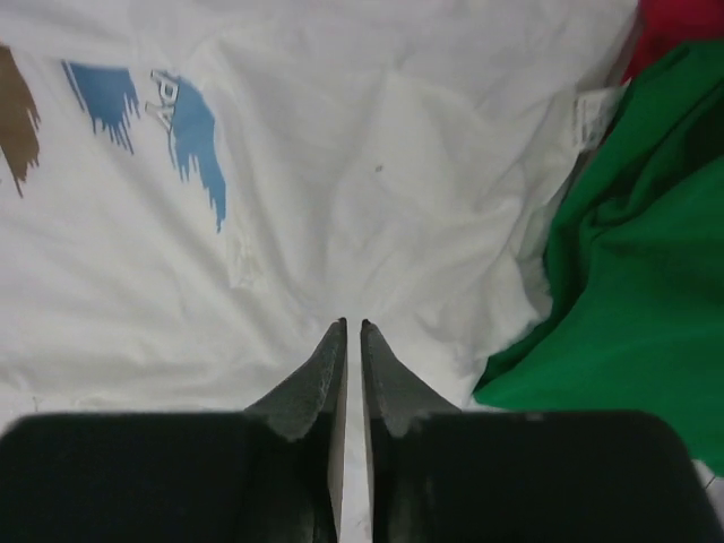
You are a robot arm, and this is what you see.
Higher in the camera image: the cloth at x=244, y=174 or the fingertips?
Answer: The cloth at x=244, y=174.
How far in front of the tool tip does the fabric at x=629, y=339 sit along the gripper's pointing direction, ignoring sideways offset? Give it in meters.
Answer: Approximately 0.014 meters.
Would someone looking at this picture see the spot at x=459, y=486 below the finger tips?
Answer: Yes.
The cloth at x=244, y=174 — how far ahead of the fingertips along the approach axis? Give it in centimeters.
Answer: Approximately 8.3 centimeters.
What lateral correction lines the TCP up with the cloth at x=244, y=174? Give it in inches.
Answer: Left by 1.9 inches.
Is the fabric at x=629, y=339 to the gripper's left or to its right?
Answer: Right.
